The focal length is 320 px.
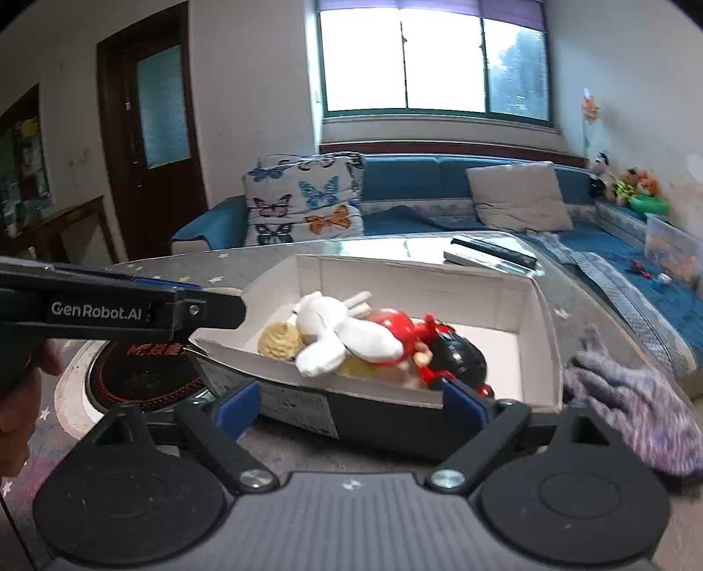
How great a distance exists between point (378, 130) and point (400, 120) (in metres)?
0.194

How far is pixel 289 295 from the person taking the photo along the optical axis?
39.4 centimetres

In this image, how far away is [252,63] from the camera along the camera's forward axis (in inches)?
61.23

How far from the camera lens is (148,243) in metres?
2.387

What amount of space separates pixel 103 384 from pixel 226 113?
1.984m

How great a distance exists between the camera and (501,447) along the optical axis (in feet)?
0.217

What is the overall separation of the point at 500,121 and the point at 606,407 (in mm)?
2757

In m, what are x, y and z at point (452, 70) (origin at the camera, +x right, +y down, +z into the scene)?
(0.864, -1.977, 2.140)

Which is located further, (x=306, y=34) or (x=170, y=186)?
(x=170, y=186)

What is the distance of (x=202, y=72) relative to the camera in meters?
1.552

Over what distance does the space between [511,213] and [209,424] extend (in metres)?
1.934

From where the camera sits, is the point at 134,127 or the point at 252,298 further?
the point at 134,127

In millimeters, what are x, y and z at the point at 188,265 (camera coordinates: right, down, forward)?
(-325, -77, 599)

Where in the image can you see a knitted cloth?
(633, 409)

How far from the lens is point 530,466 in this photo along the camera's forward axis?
53 millimetres

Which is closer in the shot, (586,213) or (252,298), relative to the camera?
(252,298)

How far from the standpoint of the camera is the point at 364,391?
192mm

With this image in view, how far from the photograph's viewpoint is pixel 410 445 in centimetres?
20.7
